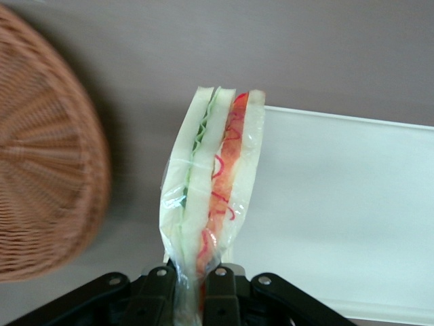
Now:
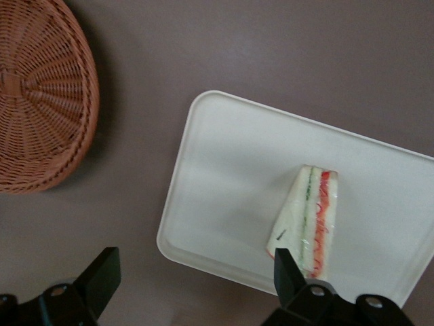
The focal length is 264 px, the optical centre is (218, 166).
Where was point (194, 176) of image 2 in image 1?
hidden
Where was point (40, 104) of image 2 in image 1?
[22, 162]
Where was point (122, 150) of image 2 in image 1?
[141, 196]
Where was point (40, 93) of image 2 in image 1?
[19, 149]
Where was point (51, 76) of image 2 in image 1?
[30, 124]
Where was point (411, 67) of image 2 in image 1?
out of view
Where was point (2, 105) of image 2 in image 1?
out of view
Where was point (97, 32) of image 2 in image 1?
[77, 54]
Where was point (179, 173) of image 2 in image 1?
hidden
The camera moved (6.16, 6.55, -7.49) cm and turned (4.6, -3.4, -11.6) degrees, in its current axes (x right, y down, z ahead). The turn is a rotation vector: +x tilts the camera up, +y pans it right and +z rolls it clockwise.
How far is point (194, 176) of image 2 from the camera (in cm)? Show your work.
Match in image 1: hidden, so can't triangulate
Estimated depth ≈ 38.1 cm
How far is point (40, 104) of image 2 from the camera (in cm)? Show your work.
Match in image 1: (22, 162)
Lens distortion: small
Corrected for the turn = (22, 162) rotated by (-4.6, 3.4, 11.6) degrees = (48, 147)
Disparity in y = 147 - 104 = 43 px
Pixels from centre = 147 - 166 = -19 px
Depth = (focal length * move down - pixels from centre * move ahead) / disparity = (264 * 6.55 - (-19) * (-7.49)) / 43 = (1729.2 - 142.31) / 43 = 1586.89 / 43 = 36.9 cm
